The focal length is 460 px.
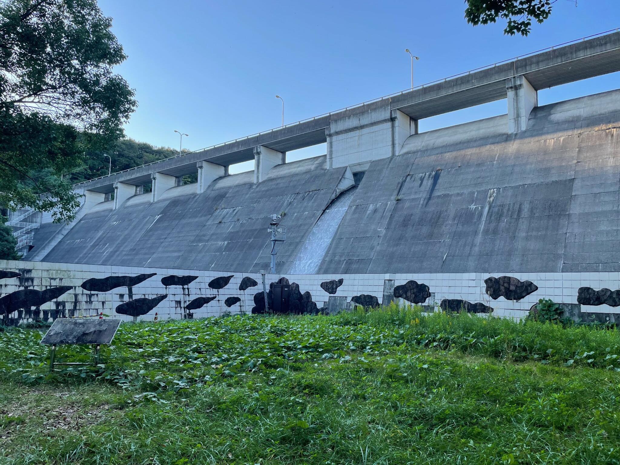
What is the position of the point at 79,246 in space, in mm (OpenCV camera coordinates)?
(-19666, 1201, 39469)

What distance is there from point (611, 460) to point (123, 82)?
48.9 ft

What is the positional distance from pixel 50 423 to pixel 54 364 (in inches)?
77.6

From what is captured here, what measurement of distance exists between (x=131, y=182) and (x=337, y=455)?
4304cm

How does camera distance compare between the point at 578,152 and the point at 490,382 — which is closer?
the point at 490,382

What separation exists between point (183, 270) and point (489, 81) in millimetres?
15599

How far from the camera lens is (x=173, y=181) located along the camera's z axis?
132 ft

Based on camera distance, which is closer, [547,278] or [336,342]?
[336,342]

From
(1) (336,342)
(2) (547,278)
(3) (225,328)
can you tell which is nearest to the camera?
(1) (336,342)

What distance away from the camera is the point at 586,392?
16.3ft

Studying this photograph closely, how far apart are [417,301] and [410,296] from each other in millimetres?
322

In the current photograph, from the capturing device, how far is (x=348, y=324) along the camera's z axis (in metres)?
11.9

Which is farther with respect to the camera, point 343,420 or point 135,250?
point 135,250

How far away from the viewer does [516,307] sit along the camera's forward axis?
46.7ft

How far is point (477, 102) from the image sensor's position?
22.9 m

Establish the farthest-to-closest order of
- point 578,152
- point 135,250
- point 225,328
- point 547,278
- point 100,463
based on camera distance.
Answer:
point 135,250 → point 578,152 → point 547,278 → point 225,328 → point 100,463

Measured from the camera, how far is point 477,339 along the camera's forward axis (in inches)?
329

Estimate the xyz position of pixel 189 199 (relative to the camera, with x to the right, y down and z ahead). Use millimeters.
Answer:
(-9133, -2526, 34938)

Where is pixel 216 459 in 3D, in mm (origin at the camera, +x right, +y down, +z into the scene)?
(-723, 1749, 3570)

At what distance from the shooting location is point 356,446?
371 cm

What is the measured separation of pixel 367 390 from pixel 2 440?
3482mm

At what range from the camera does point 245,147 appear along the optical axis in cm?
3212

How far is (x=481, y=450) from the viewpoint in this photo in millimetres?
3668
